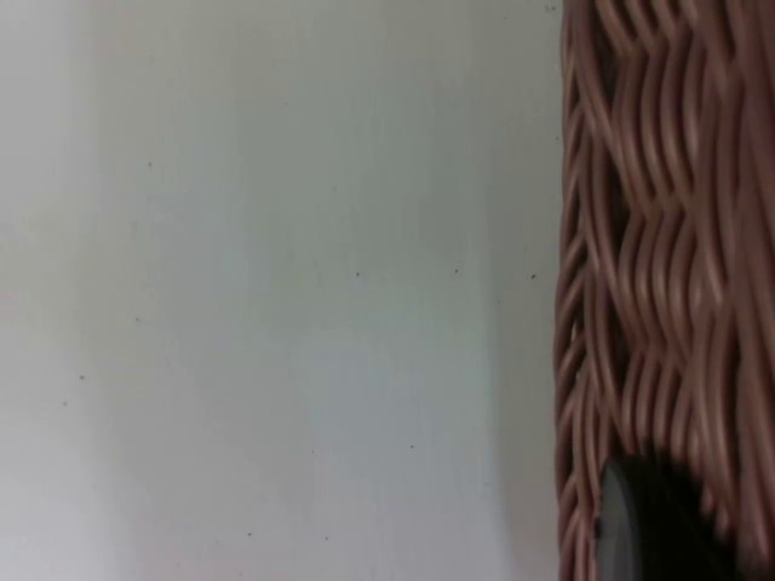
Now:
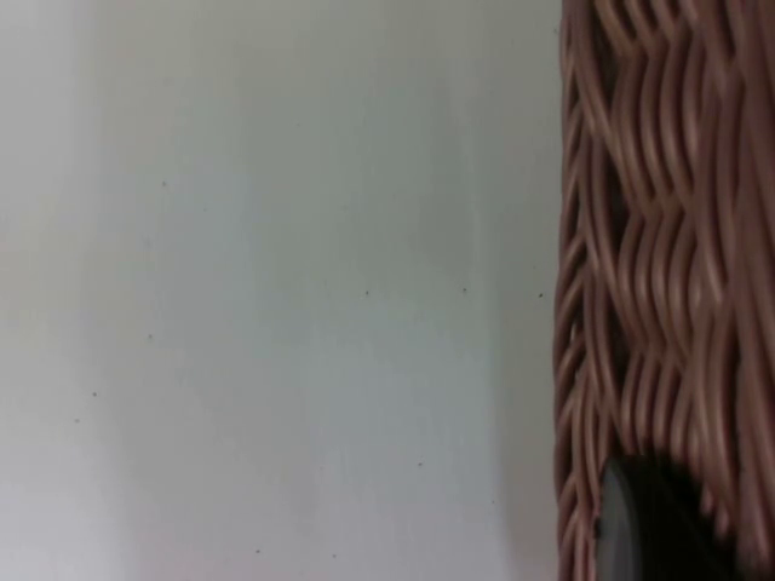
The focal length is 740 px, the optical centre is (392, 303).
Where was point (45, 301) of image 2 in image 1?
[31, 284]
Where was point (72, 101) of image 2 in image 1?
[55, 79]
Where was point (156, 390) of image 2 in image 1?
[146, 373]
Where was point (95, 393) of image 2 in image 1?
[83, 377]
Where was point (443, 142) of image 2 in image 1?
[435, 120]
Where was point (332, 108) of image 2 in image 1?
[321, 86]
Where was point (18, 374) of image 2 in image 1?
[5, 358]
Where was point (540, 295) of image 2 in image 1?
[533, 276]
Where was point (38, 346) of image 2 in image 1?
[24, 329]
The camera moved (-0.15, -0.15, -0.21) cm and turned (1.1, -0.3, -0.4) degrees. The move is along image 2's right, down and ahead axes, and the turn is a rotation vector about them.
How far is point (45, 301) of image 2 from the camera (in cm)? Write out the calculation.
In image 1: (31, 284)
Lens distortion: small
With the camera's turn undone = (31, 284) rotated by (-1.1, 0.3, 0.4) degrees = (36, 296)
Disparity in x = 36 - 45 = -9 px, too small to triangulate
Depth: about 20.5 cm
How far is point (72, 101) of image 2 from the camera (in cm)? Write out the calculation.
In image 1: (55, 79)
Lens distortion: small
With the camera's turn undone = (55, 79) rotated by (-1.1, 0.3, 0.4) degrees = (63, 93)
Disparity in x = 63 - 72 = -9 px, too small to triangulate
Depth: about 20.5 cm
